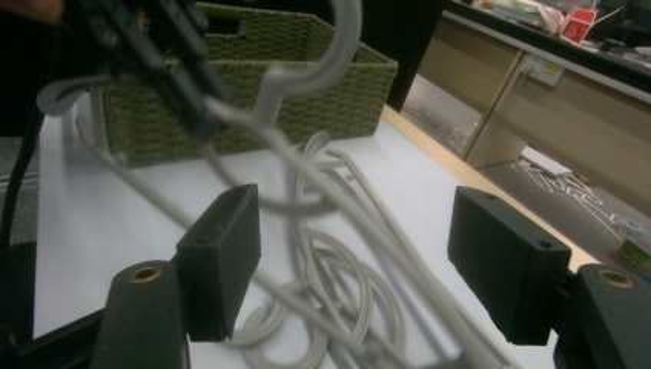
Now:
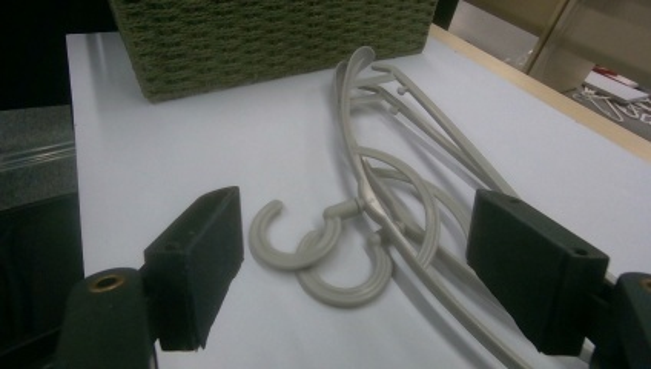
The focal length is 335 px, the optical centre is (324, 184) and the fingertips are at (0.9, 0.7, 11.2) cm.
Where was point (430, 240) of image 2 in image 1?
[363, 318]
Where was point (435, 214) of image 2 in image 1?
[368, 292]
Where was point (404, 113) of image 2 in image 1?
[351, 196]
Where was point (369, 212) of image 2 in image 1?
[312, 292]
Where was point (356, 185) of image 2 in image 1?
[303, 265]
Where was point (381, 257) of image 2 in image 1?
[318, 337]
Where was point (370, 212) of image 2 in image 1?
[313, 292]
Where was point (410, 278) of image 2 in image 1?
[343, 355]
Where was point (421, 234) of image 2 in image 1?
[355, 314]
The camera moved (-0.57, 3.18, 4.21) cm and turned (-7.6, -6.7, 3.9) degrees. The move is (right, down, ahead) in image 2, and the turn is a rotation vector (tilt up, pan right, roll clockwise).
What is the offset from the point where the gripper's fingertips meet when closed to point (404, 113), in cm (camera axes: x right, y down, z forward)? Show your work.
In image 1: (351, 196)
Lens distortion: small
Without the rotation = (351, 196) rotated by (7.6, 6.7, -3.9) degrees = (390, 148)
Parallax in y = 148 - 113 = 35 px
Pixels from centre = 148 - 184 = -36 px
Depth = (focal length · move down - pixels from centre · move ahead) / parallax = (335 · 3.18 - (-36) · 4.21) / 35 = (1065.3 - (-151.56)) / 35 = 1216.86 / 35 = 34.8 cm
Right of the camera = (x - centre x) · depth / focal length = (404 - 324) · 34.8 / 335 = 8.3 cm
Down from the camera = (y - centre y) · depth / focal length = (113 - 184) · 34.8 / 335 = -7.4 cm
From the fingertips = (right, down, depth) - fingertips = (8.3, -7.4, 34.8) - (0.9, 0.7, 11.2) = (7.4, -8.1, 23.6) cm
Between the fingers? no
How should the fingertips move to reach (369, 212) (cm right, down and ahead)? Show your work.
In image 1: (312, 292)
Lens distortion: small
Without the rotation = (312, 292) rotated by (7.6, 6.7, -3.9) degrees = (357, 244)
Parallax in y = 244 - 212 = 32 px
Pixels from centre = 244 - 184 = 60 px
Depth = (focal length · move down - pixels from centre · move ahead) / parallax = (335 · 3.18 - 60 · 4.21) / 32 = (1065.3 - 252.6) / 32 = 812.7 / 32 = 25.4 cm
Right of the camera = (x - centre x) · depth / focal length = (369 - 324) · 25.4 / 335 = 3.4 cm
Down from the camera = (y - centre y) · depth / focal length = (212 - 184) · 25.4 / 335 = 2.1 cm
From the fingertips = (right, down, depth) - fingertips = (3.4, 2.1, 25.4) - (0.9, 0.7, 11.2) = (2.5, 1.4, 14.2) cm
Between the fingers? no
